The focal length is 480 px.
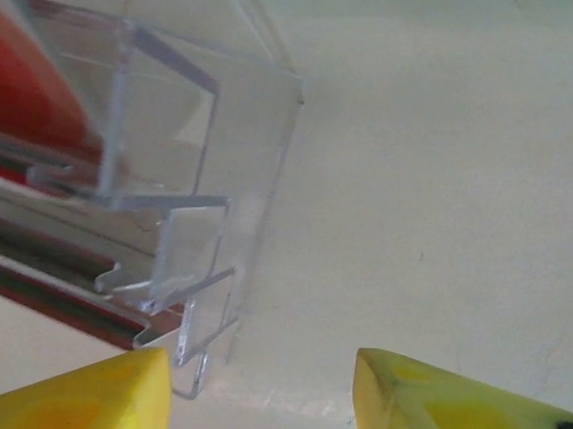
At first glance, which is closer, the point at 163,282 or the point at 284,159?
the point at 163,282

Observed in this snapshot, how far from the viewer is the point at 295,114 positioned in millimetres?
148

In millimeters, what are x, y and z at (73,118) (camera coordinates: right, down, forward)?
(-32, -14, 69)

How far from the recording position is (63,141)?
7.3 cm

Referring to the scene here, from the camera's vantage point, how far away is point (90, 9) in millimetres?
156

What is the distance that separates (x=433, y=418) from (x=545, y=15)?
108 millimetres

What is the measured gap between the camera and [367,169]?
146mm

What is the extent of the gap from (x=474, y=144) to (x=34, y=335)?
0.579ft

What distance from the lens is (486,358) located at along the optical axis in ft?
0.488

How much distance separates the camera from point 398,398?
0.238ft

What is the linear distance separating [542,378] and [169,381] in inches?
4.37

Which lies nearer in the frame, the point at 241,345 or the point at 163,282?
the point at 163,282

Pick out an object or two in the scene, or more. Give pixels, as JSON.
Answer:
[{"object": "tray", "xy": [257, 137]}]

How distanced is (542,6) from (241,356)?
138 mm

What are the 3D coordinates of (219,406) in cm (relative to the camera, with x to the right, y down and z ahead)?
(-2.4, 6.9, 17.5)

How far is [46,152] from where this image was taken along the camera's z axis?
0.239 ft

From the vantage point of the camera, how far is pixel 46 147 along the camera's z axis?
0.243 ft
